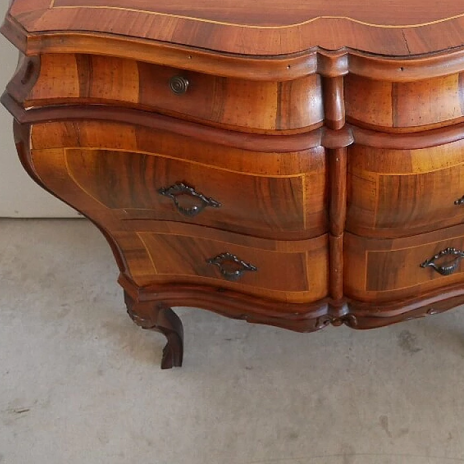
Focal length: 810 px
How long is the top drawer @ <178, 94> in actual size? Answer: 40.4cm.
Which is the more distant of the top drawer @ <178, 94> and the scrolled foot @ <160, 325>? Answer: The scrolled foot.
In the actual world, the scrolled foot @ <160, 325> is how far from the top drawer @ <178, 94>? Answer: 63.5cm.
